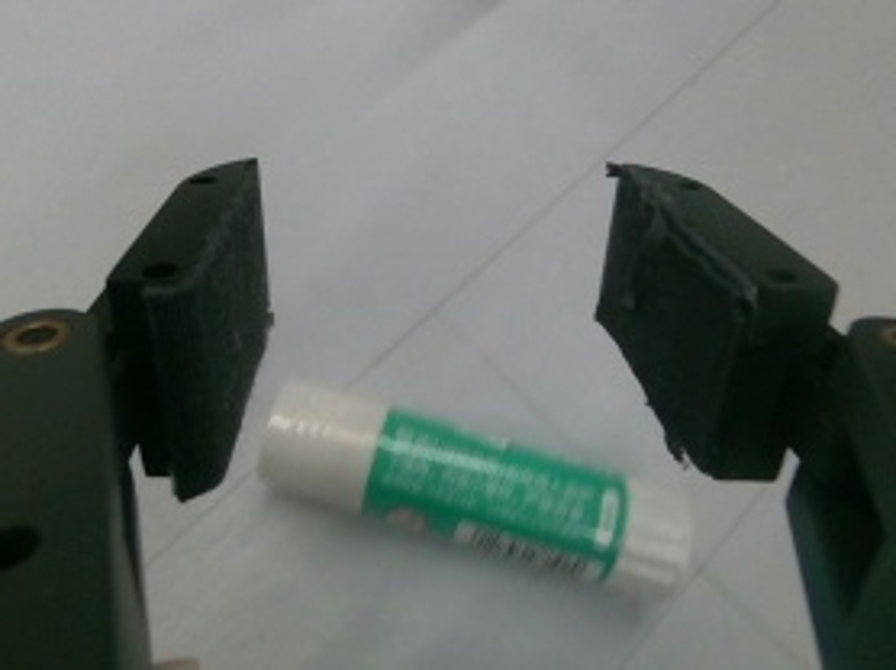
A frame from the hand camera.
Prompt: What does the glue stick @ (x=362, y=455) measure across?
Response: 2.4 centimetres.

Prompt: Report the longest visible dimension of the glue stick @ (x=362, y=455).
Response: 9.7 centimetres.

